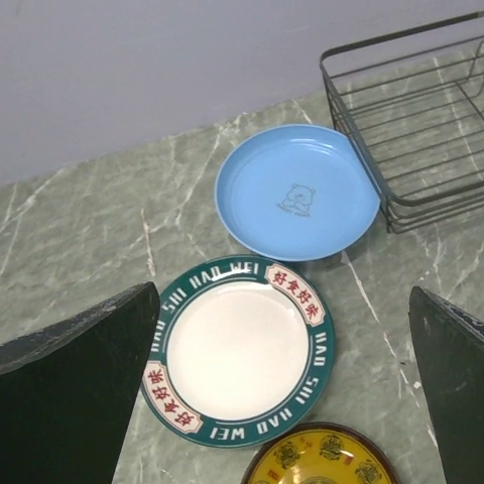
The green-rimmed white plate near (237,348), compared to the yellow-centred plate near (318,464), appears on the left side in the image.
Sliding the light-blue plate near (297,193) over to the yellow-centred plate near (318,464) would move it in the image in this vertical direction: down.
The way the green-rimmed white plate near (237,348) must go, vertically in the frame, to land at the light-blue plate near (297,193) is up.
